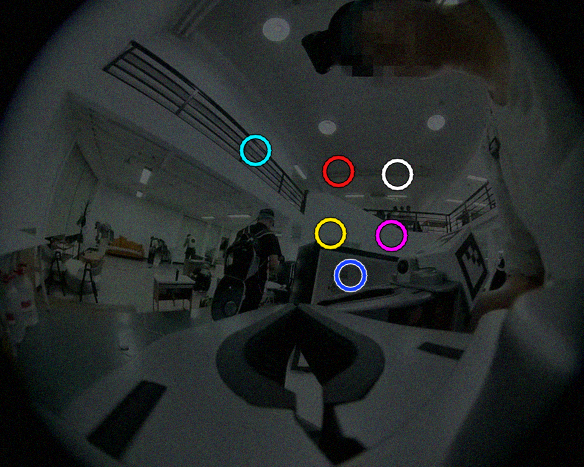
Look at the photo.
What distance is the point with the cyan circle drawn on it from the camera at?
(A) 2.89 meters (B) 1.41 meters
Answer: A
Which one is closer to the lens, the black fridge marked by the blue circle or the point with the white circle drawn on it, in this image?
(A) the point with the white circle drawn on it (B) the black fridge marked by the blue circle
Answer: B
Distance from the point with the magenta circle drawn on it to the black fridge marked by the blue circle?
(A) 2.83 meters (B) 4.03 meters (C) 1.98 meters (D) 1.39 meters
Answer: B
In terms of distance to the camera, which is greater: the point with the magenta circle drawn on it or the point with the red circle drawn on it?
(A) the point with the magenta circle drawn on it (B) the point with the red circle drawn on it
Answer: B
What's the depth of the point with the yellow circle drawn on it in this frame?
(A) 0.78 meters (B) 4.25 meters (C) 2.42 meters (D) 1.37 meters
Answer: B
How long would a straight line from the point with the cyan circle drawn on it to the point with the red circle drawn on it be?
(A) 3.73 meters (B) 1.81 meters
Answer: A
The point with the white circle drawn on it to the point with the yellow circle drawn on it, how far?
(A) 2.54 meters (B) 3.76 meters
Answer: B
